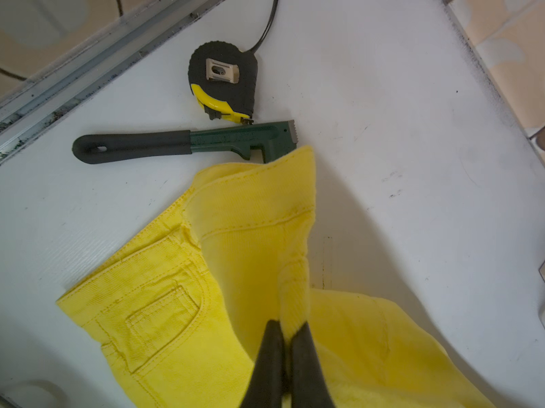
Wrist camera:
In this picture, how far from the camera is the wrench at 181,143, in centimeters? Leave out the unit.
24.3
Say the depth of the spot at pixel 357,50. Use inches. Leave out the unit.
12.0
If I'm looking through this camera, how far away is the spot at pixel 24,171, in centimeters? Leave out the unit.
22.9
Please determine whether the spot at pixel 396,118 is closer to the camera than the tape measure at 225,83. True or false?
False
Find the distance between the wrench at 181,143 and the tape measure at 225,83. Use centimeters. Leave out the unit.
7.4
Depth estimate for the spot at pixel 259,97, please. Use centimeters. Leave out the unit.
27.6
